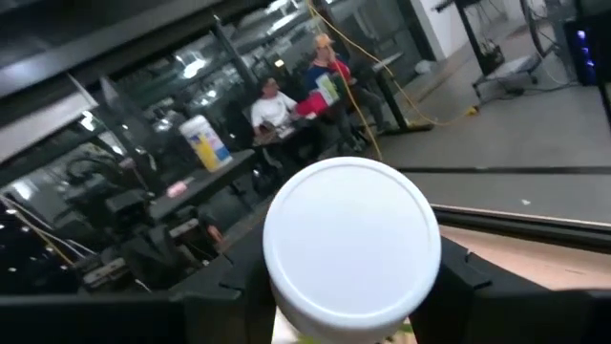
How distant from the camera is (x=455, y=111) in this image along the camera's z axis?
11.046ft

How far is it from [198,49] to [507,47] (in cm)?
351.1

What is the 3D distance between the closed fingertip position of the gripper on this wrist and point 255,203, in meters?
3.764

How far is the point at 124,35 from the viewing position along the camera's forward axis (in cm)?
297.1

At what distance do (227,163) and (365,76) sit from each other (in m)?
2.436

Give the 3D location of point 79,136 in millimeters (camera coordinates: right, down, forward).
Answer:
(-2147, -349, 2853)

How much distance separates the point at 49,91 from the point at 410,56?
4.244m

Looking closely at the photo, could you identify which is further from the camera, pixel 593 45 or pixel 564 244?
pixel 593 45

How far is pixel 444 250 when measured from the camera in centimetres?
7.5

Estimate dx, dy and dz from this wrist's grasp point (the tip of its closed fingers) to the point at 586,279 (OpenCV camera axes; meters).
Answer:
(0.254, 0.083, 0.185)

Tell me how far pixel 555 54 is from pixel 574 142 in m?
1.596

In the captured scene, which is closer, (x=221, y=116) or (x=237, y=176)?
(x=237, y=176)

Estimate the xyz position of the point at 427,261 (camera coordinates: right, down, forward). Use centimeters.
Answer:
(2.6, 1.9, 6.8)

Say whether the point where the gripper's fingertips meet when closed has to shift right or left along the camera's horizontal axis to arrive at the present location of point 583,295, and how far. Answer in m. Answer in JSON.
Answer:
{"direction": "right", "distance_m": 0.023}

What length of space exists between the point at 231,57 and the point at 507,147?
2.916m

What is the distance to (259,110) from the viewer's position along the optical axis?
3.408 m

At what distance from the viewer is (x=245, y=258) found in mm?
72

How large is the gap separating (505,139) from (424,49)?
2.534 m

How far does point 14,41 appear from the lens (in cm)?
261.2

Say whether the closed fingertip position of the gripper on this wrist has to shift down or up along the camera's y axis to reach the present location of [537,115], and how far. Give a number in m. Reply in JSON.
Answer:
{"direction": "up", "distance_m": 0.485}

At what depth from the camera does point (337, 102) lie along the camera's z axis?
2998 mm

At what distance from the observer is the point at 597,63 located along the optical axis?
2.244 m

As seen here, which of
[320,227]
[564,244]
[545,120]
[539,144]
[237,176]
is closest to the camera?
[320,227]

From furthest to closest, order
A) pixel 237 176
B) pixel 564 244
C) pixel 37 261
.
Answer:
pixel 37 261 > pixel 237 176 > pixel 564 244

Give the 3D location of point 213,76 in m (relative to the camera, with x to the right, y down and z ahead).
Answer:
(-1.096, -1.093, 3.489)

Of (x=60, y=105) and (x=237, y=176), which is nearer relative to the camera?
(x=237, y=176)

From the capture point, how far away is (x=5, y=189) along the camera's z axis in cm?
265.5
